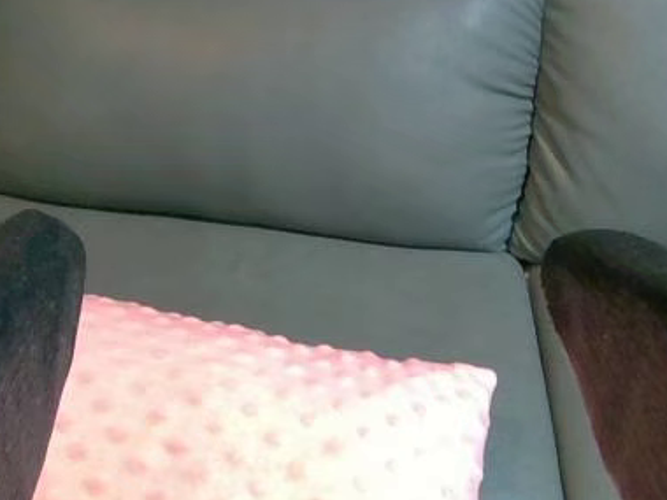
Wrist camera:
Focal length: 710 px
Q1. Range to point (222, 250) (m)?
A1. About 0.632 metres.

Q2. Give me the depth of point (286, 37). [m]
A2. 0.621 metres from the camera.

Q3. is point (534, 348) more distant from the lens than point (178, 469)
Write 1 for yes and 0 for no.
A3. 1

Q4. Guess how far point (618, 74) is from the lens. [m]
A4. Looks like 0.620 metres.

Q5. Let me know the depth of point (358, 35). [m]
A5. It's about 0.622 metres away.

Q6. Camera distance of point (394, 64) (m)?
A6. Around 0.623 metres.

